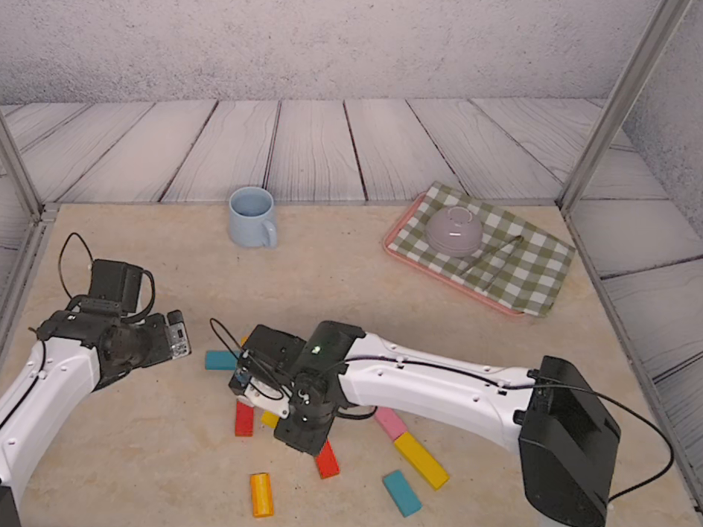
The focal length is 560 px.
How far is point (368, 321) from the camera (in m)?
1.030
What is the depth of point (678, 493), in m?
0.848
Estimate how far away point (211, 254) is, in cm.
115.6
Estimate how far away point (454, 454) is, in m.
0.882
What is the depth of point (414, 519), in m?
0.823
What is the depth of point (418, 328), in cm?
103.2
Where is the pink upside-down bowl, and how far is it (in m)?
(453, 231), 1.125 m
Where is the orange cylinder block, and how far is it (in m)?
(261, 484), 0.842 m
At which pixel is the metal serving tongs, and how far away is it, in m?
(514, 241), 1.158 m
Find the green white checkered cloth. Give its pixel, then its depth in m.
(518, 266), 1.114 m
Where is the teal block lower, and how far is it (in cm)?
(397, 485), 84.8 cm
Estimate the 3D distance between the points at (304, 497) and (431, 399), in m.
0.409
